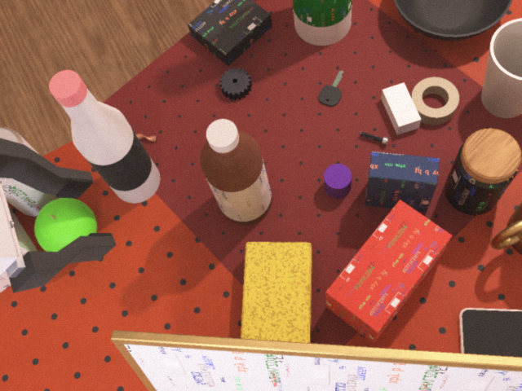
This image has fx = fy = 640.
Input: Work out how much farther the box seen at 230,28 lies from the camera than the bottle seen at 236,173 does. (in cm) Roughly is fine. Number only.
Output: 20
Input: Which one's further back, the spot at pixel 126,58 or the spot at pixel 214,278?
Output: spot at pixel 126,58
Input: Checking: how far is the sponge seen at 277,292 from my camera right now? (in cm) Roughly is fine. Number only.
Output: 69
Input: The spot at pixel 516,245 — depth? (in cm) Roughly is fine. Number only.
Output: 71
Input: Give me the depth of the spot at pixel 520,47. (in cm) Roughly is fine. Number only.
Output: 74
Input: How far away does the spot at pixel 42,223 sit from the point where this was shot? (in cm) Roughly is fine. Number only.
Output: 72
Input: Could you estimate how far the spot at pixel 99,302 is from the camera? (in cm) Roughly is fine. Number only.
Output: 75
